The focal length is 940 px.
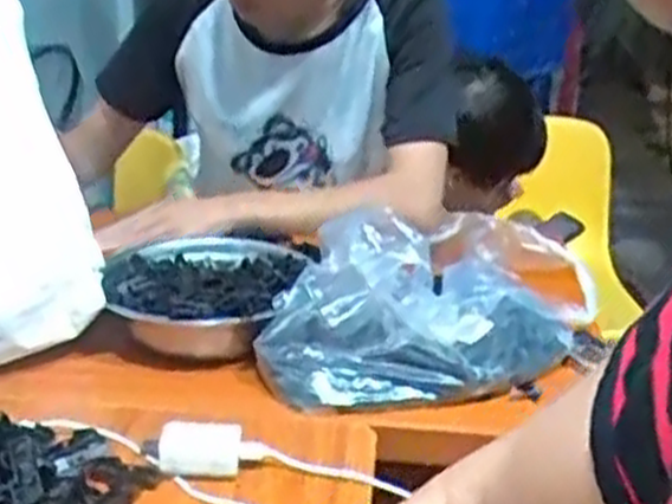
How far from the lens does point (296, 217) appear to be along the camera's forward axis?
3.694 feet

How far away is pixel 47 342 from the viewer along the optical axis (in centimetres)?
79.9

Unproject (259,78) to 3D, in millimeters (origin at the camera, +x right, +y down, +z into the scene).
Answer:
(-94, -213, 1155)

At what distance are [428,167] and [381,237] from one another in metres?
0.36

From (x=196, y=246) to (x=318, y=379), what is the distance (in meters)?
0.28

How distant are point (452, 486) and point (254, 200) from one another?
754mm

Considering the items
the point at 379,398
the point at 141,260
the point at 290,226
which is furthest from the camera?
the point at 290,226

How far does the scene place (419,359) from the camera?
0.76m

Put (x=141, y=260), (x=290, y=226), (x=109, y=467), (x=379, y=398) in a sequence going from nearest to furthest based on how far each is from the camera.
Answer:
(x=109, y=467) < (x=379, y=398) < (x=141, y=260) < (x=290, y=226)

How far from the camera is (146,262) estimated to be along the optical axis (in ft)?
3.02

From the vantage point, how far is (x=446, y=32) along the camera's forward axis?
1242 millimetres

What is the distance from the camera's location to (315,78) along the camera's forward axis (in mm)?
1158

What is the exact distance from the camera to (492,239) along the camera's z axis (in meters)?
0.96

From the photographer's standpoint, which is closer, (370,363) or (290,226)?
(370,363)

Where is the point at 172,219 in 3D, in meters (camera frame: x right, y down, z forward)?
(-0.176, -0.035, 1.010)

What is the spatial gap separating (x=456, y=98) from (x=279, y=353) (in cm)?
54.0

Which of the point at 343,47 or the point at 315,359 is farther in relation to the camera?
the point at 343,47

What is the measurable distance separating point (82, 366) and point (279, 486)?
0.745 ft

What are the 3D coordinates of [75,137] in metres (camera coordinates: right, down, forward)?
(-0.306, -0.134, 1.095)

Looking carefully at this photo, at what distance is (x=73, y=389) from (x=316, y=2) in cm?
55.9

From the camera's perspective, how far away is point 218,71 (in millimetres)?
1236

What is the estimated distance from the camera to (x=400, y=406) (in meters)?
0.74

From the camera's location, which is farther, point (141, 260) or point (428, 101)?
point (428, 101)
